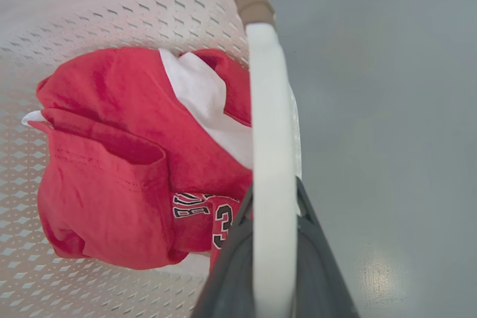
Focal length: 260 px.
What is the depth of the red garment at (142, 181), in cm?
17.1
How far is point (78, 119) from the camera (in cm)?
17.4
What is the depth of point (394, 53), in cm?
21.9
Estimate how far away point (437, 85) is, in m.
0.211
